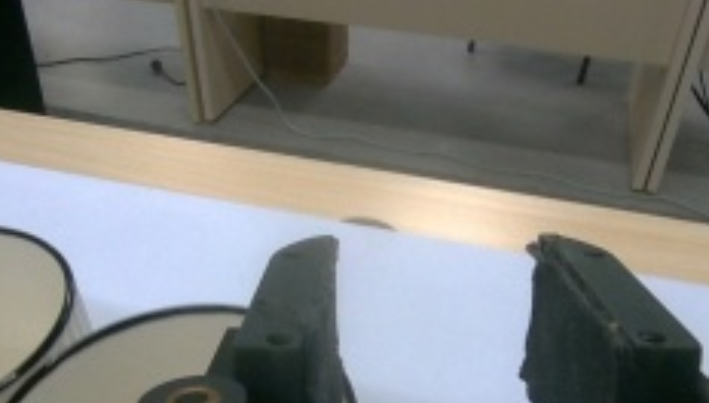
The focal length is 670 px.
Please report the distance between the lens and the spot at (206, 325).
[A] 1.1 ft
[B] 0.6 ft
[C] 1.9 ft
-> [B]
Please report the distance between the lens and the spot at (551, 135).
[A] 23.8 ft
[B] 6.2 ft
[C] 12.2 ft
[D] 46.4 ft
-> [B]
Please report the distance between the lens and the spot at (102, 62).
[A] 12.9 ft
[B] 7.5 ft
-> [B]
Please report the distance between the lens and the spot at (560, 154).
[A] 2.0 ft
[B] 4.1 ft
[C] 2.8 ft
[D] 5.9 ft
-> [D]
